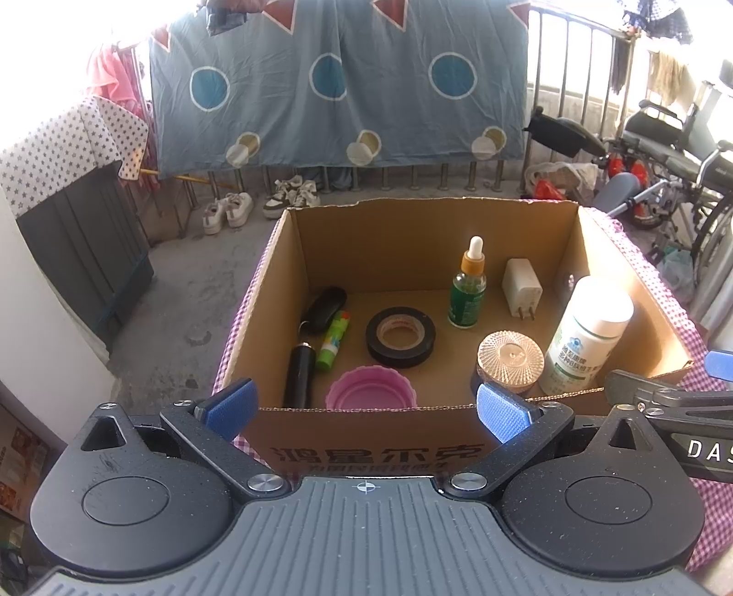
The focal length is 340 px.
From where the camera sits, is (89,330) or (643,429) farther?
(89,330)

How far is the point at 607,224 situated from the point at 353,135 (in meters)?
1.176

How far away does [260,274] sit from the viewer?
0.238 m

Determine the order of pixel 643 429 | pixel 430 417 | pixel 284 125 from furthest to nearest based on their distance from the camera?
pixel 284 125
pixel 430 417
pixel 643 429

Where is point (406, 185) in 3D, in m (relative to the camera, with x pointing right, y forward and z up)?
(0.187, 1.588, 0.563)

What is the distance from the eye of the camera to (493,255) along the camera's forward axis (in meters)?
0.338

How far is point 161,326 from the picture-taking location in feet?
3.261

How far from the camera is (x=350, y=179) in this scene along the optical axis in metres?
1.555

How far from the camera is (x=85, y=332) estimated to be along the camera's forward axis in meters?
0.745

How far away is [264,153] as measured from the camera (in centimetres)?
140.0

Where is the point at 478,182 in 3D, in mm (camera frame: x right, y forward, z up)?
(549, 1580, 597)

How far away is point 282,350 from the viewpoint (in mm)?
276

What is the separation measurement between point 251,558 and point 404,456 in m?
0.178

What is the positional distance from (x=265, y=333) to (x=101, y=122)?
1.014 m

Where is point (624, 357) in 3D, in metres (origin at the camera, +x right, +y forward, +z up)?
(0.214, 0.226, -0.046)

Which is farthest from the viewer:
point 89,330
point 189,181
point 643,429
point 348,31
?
point 189,181

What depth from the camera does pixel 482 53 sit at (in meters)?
1.096

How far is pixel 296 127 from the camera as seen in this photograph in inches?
52.20

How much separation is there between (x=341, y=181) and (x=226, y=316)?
0.879 m

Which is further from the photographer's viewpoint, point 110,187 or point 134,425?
point 110,187

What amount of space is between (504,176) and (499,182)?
0.048m

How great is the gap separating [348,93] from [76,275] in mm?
1208

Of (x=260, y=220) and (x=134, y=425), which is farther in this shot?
(x=260, y=220)
